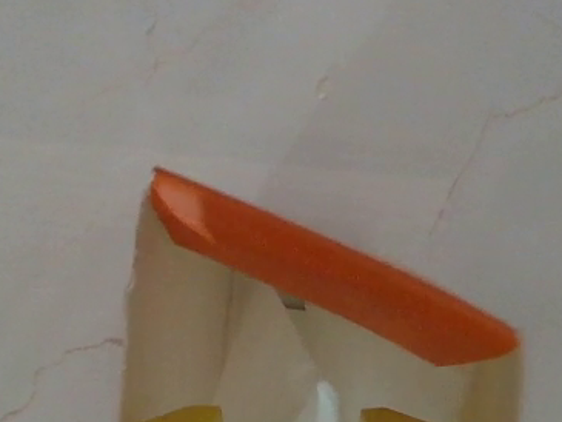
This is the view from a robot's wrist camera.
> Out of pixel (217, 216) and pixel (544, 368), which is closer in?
pixel (217, 216)
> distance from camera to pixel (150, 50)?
207 mm
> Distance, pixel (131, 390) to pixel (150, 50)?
114 mm
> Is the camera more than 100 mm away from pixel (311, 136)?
yes
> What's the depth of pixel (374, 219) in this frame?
214 mm
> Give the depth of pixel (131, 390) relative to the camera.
199 mm
